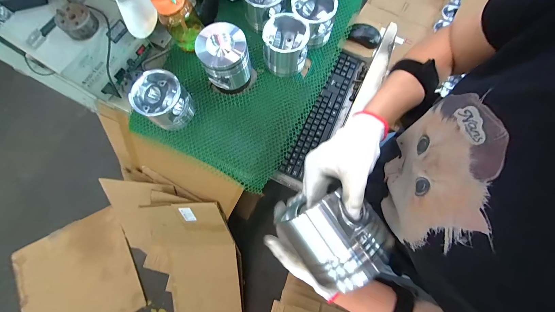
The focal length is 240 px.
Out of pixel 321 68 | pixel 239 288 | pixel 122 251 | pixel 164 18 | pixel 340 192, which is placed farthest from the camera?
pixel 122 251

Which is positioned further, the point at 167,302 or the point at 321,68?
the point at 167,302

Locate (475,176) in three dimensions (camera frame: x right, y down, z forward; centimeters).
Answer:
(16.9, 1.8, 20.2)

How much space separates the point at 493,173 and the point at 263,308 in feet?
4.062

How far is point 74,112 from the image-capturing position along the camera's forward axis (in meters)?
1.578

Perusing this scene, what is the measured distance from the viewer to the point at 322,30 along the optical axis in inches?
24.65

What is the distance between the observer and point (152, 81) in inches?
21.56

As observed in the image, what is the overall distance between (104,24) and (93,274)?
1223 mm

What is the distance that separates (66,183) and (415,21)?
235.3 centimetres

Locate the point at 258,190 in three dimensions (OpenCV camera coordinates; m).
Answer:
(-0.048, 0.089, 0.607)

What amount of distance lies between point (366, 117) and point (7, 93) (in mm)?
2013

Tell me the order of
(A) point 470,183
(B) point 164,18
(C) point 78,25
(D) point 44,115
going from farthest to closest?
(D) point 44,115
(B) point 164,18
(C) point 78,25
(A) point 470,183

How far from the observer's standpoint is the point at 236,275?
113.0 cm

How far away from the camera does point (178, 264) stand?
1139mm

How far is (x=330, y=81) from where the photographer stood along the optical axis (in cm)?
72.3

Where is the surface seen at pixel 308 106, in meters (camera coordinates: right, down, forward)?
(0.083, -0.134, 0.636)

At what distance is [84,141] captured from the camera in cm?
162.6

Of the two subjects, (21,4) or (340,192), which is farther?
(21,4)

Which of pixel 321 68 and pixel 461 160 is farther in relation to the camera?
pixel 321 68

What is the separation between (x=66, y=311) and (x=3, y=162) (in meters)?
0.941

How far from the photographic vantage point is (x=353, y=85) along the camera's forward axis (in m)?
0.736

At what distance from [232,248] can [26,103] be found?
1542 mm

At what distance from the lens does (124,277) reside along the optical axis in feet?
4.075
